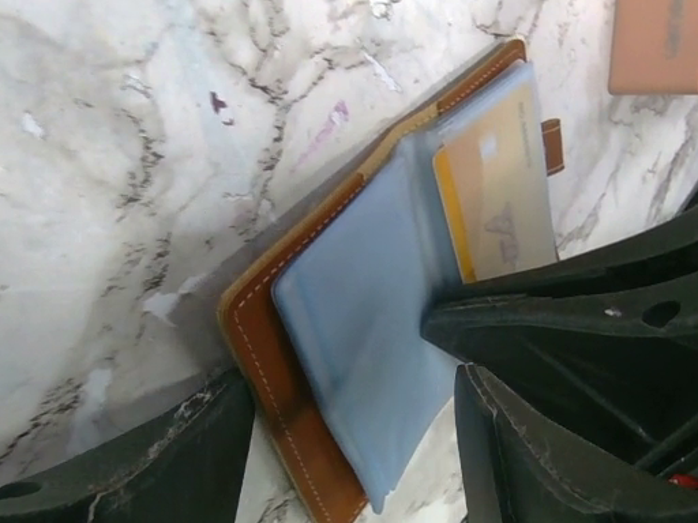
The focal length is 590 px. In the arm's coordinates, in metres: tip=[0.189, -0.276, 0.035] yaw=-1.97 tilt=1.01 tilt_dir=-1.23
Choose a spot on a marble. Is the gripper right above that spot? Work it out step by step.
Marble: pixel (75, 127)
Spot straight below the gripper: (320, 366)
Error right in the image: about -0.052 m
Error up in the image: about 0.061 m
Image right, in the arm's axes = (cos(yaw), sin(yaw)) = (cos(-1.97), sin(-1.97)) = (-0.389, -0.921)
Image up, in the arm's axes = (-sin(yaw), cos(yaw)) = (0.921, -0.389)
Move = error right * image right + error up * image up = -0.052 * (-0.389, -0.921) + 0.061 * (0.921, -0.389) = (0.076, 0.024) m
Target = tip + move = (0.189, -0.276) + (0.076, 0.024) = (0.265, -0.252) m
Distance to move = sqrt(0.076^2 + 0.024^2) = 0.080 m
Lined up (within 0.02 m)? 0.080 >= 0.02, so no
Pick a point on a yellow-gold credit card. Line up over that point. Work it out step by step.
Yellow-gold credit card: pixel (488, 157)
Spot straight below the gripper: (320, 366)
Error right in the image: about 0.080 m
Error up in the image: about 0.053 m
Image right, in the arm's axes = (cos(yaw), sin(yaw)) = (cos(-1.97), sin(-1.97)) = (-0.389, -0.921)
Image up, in the arm's axes = (-sin(yaw), cos(yaw)) = (0.921, -0.389)
Move = error right * image right + error up * image up = 0.080 * (-0.389, -0.921) + 0.053 * (0.921, -0.389) = (0.018, -0.094) m
Target = tip + move = (0.189, -0.276) + (0.018, -0.094) = (0.207, -0.370) m
Distance to move = sqrt(0.018^2 + (-0.094)^2) = 0.096 m
Lined up already (within 0.02 m)? 0.096 >= 0.02, so no
